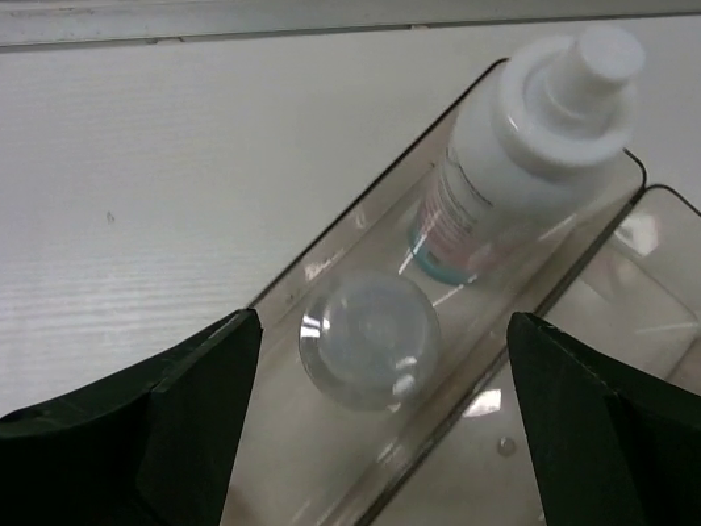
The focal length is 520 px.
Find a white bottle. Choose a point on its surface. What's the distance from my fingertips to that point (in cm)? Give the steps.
Where the fingertips would meet: pixel (380, 322), depth ~ 14.9 cm
White bottle: pixel (538, 130), depth ~ 11.6 cm
Ahead = object depth - fingertip depth = 11.6 - 14.9 = -3.3 cm
Right of the fingertips ~ 3.5 cm
Down from the fingertips ~ -4.8 cm
Distance = sqrt(ahead**2 + right**2 + down**2) = sqrt((-3.3)**2 + 3.5**2 + (-4.8)**2) = 6.8 cm
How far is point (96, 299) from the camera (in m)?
0.235
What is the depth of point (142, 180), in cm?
24.9
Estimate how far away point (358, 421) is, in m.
0.231
